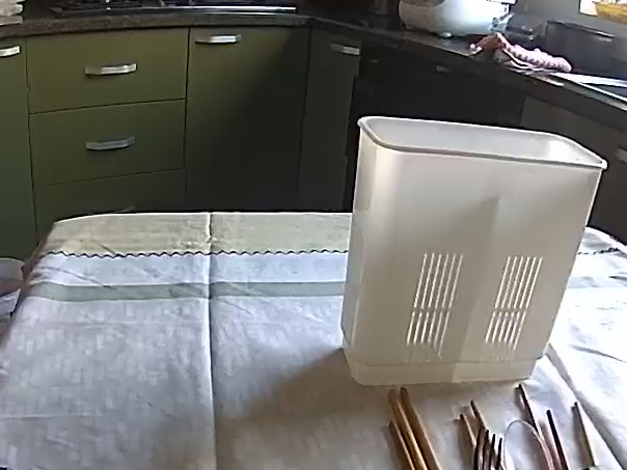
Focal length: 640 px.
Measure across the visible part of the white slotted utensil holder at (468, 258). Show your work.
Physical size ≈ 16.7 cm
Edge pixels: (459, 383), (483, 125)
Size in the image = sqrt((483 - 459)^2 + (383 - 125)^2) = 259 px
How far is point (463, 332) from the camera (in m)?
0.388
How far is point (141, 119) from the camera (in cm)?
177.1
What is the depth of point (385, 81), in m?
1.602
